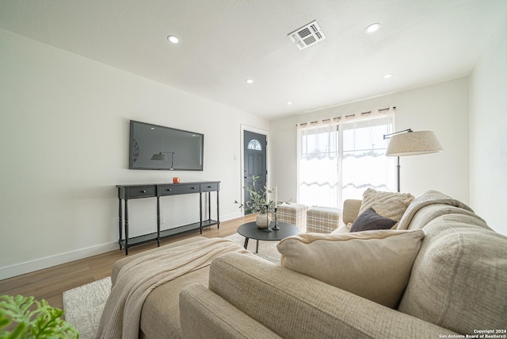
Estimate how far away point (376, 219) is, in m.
1.420
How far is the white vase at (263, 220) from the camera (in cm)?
227.3
